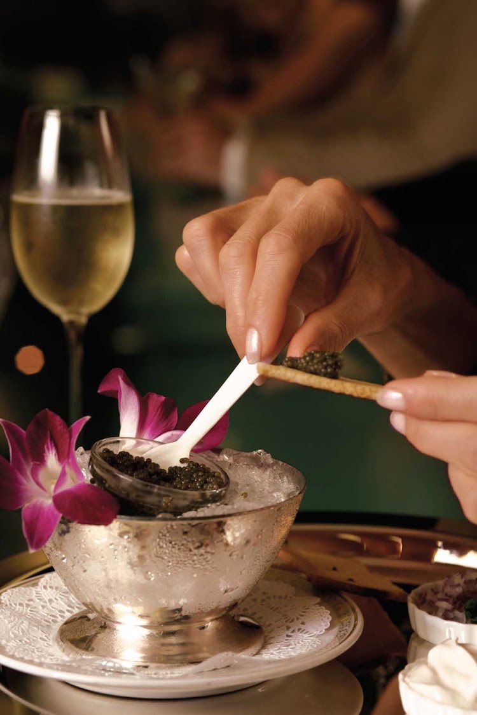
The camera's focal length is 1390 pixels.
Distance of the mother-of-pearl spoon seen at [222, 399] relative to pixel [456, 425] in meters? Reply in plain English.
~0.111 meters

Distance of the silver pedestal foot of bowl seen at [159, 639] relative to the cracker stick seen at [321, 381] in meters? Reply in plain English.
~0.126 meters

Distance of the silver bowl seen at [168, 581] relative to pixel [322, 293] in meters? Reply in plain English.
~0.295 meters

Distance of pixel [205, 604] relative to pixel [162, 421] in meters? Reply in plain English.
~0.106 meters

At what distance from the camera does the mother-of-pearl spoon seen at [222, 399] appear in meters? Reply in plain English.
Approximately 0.623 meters.

